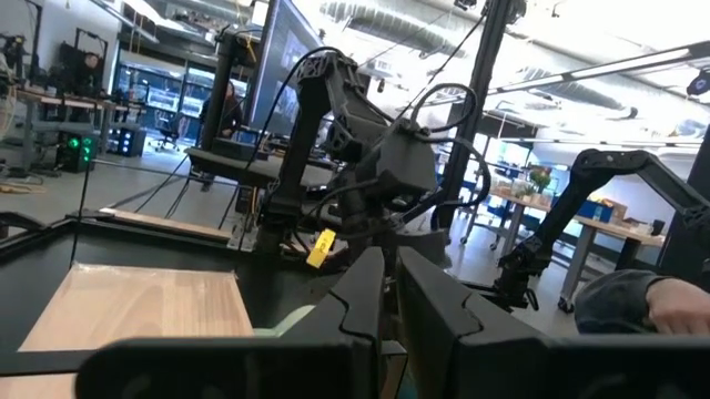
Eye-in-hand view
depth at the spot at pixel x=525, y=110 - 5.4m.
the spot at pixel x=29, y=69–the spot at pixel x=52, y=109 distance - 0.5m.
sensor-to-spot at pixel x=52, y=109 distance - 4.4m.
Euclidean the spot at pixel x=525, y=110–the spot at pixel x=566, y=59 - 1.0m.
